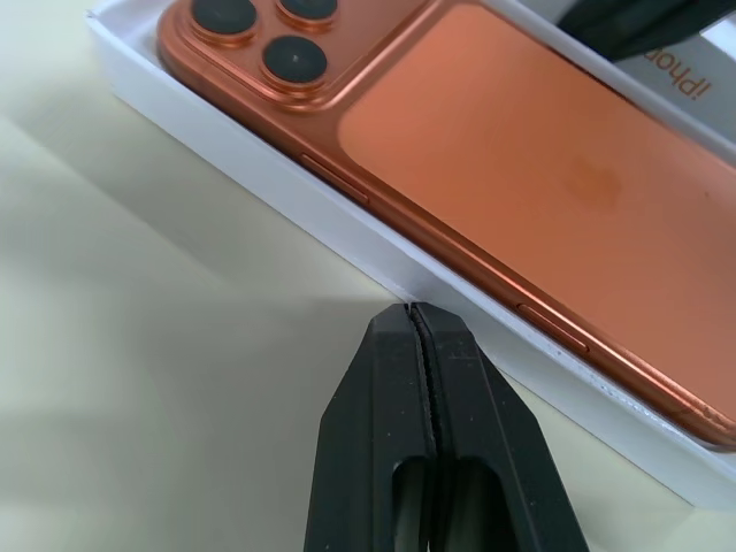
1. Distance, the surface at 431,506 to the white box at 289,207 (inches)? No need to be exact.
3
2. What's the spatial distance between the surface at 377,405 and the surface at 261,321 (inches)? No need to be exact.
2
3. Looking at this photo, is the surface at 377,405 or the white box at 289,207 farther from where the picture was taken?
white box at 289,207
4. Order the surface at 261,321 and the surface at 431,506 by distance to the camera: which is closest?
surface at 431,506
